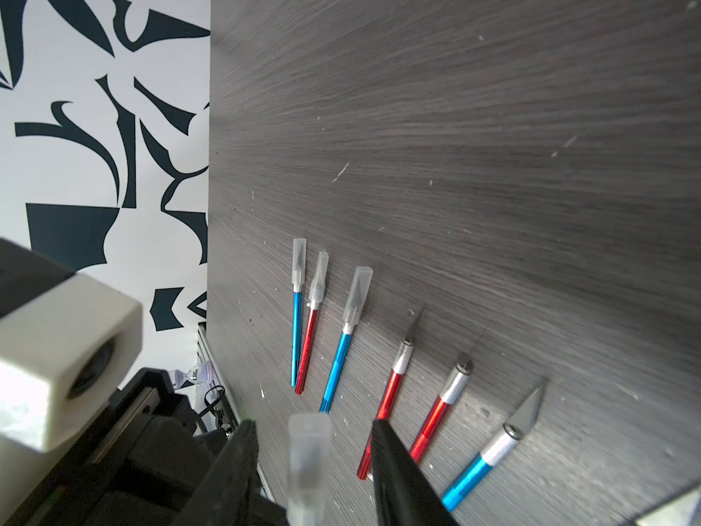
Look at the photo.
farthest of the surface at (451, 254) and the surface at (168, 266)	the surface at (168, 266)
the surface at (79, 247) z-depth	499 mm
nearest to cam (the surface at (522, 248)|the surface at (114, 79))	the surface at (522, 248)
